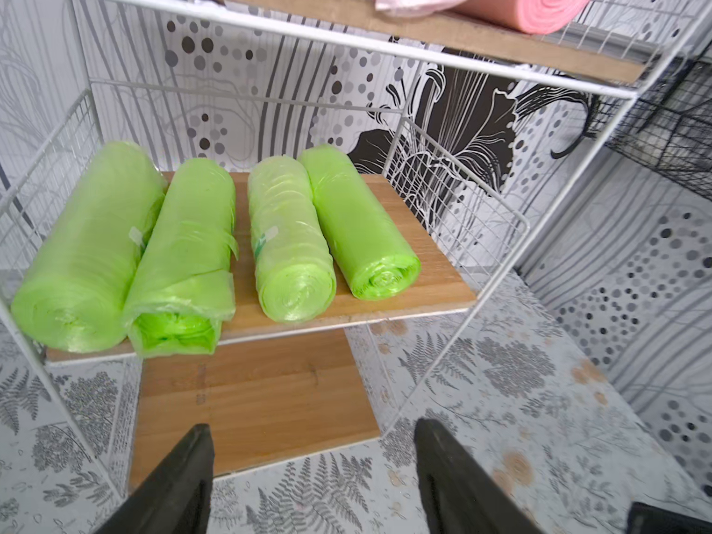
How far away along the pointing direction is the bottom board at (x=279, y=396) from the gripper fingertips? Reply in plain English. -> Only counting the approach direction, the bottom board at (x=279, y=396) is forward of the fingertip plane by 22.7 cm.
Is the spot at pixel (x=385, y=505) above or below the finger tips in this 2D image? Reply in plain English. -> The spot at pixel (x=385, y=505) appears below the finger tips in the 2D image.
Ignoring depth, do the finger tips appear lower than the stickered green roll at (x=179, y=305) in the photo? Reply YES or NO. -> YES.
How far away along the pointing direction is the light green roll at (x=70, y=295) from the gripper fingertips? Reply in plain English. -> Only counting the approach direction, the light green roll at (x=70, y=295) is forward of the fingertip plane by 6.0 cm.
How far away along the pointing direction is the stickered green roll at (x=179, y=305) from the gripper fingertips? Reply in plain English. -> Only counting the approach direction, the stickered green roll at (x=179, y=305) is forward of the fingertip plane by 5.9 cm.
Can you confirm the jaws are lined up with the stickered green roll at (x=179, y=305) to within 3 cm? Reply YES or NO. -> NO.
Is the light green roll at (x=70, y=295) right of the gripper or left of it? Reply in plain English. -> Relative to the end effector, the light green roll at (x=70, y=295) falls on the left.
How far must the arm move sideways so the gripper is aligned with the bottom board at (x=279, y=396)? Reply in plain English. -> Centering the tool tip on the bottom board at (x=279, y=396) calls for a sideways translation of 4.1 cm left.
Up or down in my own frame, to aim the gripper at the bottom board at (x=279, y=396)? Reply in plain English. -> For pointing at the bottom board at (x=279, y=396), the required vertical shift in the gripper frame is down.
